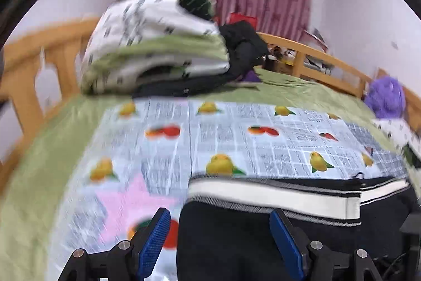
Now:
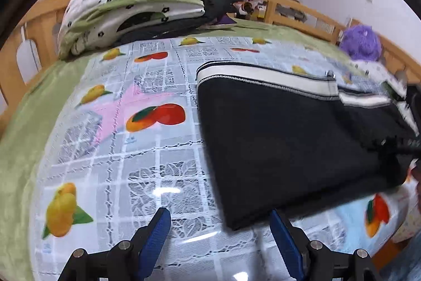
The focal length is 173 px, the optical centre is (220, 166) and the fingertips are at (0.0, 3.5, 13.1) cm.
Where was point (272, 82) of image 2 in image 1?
[272, 205]
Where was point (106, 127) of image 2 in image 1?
[110, 229]
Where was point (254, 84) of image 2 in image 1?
[245, 212]
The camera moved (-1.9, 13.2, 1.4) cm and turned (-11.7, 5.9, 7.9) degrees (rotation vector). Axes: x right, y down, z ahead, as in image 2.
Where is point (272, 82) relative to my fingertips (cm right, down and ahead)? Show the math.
Same point in image 1: (272, 205)
Lens distortion: too large to triangulate
Estimated depth: about 23.2 cm
Right of the camera: about 7.9 cm
Down from the camera: about -12.8 cm
From the fingertips = (right, down, depth) - fingertips = (7.9, -12.8, 23.2) - (0.0, 3.5, 13.1) = (7.9, -16.3, 10.1) cm
Between the fingers? no
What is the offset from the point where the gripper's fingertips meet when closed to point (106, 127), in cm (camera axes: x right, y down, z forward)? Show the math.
Same point in image 1: (110, 229)
Lens distortion: too large to triangulate
Estimated depth: about 20.1 cm
Right of the camera: about -16.0 cm
Down from the camera: about -5.5 cm
From the fingertips = (right, down, depth) - fingertips = (-16.0, -5.5, 20.1) - (0.0, 3.5, 13.1) = (-16.0, -9.0, 7.0) cm
Between the fingers? no
